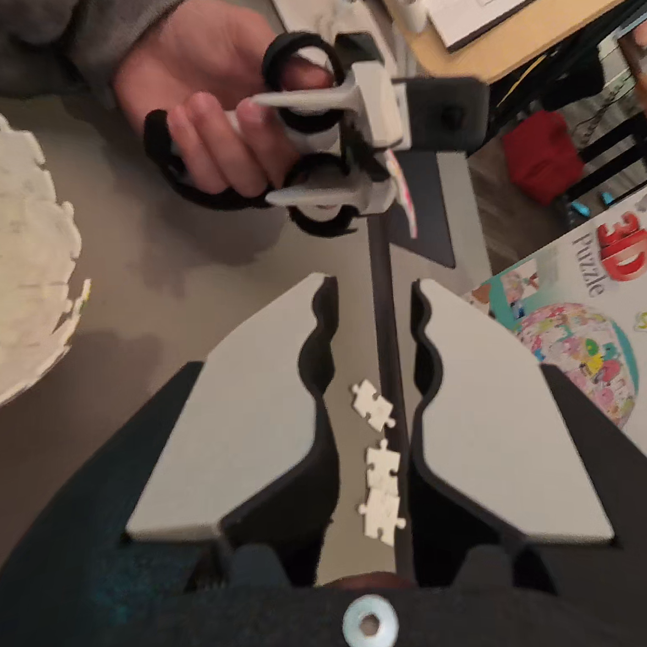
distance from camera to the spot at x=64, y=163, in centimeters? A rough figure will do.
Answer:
27 cm
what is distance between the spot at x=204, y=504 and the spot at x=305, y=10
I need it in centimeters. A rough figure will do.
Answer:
55 cm
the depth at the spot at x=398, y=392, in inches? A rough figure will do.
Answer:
13 in
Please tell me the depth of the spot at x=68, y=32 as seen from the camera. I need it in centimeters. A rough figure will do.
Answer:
27 cm
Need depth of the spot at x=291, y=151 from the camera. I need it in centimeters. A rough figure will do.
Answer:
24 cm
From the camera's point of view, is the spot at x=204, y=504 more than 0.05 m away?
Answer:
yes
